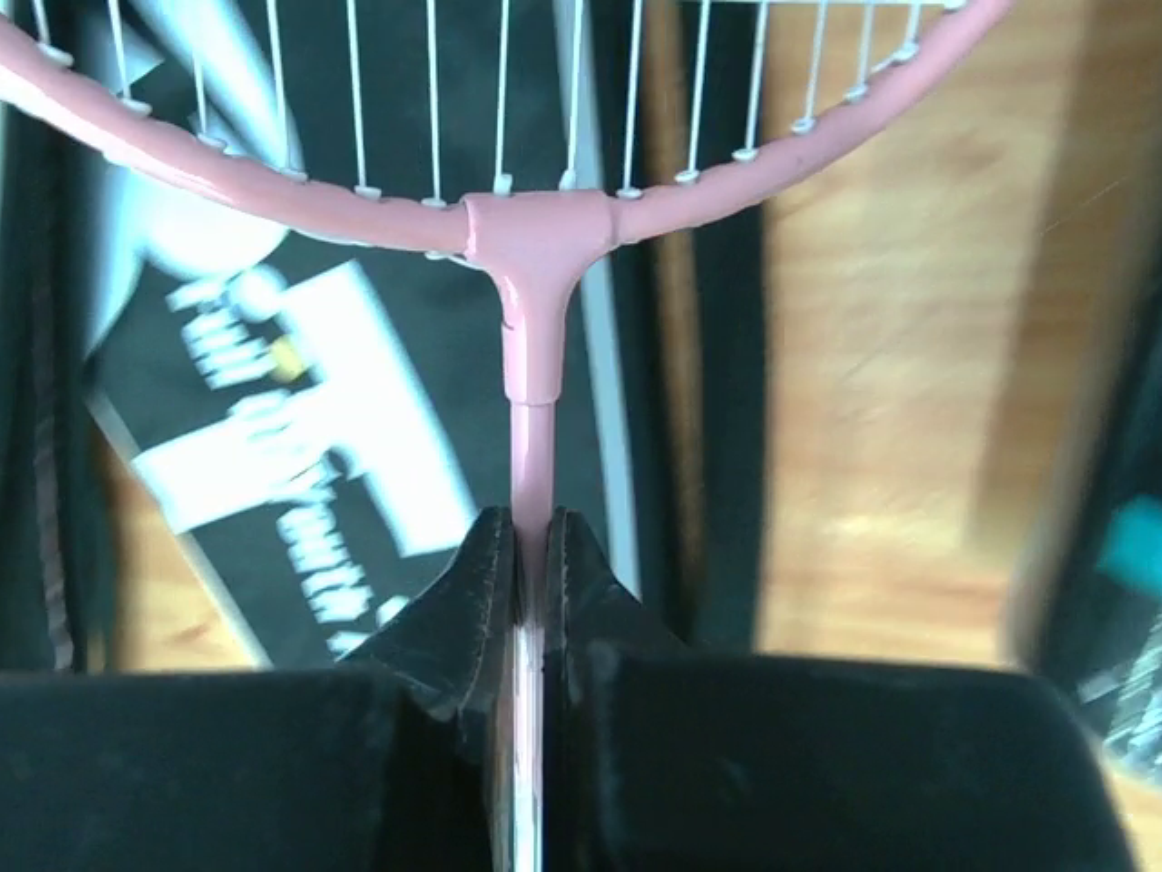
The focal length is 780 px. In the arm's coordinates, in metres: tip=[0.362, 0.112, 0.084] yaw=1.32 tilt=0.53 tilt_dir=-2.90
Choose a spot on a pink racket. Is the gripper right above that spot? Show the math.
Pink racket: at (523, 235)
Where the gripper would land: (566, 416)
Gap right in the picture: about 0.011 m (measured in the arm's xy plane; from this camera angle, the point appears left of the landing spot)
Gap up in the picture: about 0.059 m
Picture right, in the arm's axes = (cos(yaw), sin(yaw)) = (cos(1.32), sin(1.32)) = (0.248, 0.969)
Picture up, in the arm's axes = (-sin(yaw), cos(yaw)) = (-0.969, 0.248)
Move = gap right * picture right + gap up * picture up = 0.011 * (0.248, 0.969) + 0.059 * (-0.969, 0.248) = (-0.054, 0.025) m
Goal = tip + move = (0.362, 0.112) + (-0.054, 0.025) = (0.308, 0.137) m
Distance to move = sqrt((-0.054)^2 + 0.025^2) = 0.060 m
Lined up (within 0.02 m)? 0.060 >= 0.02, so no
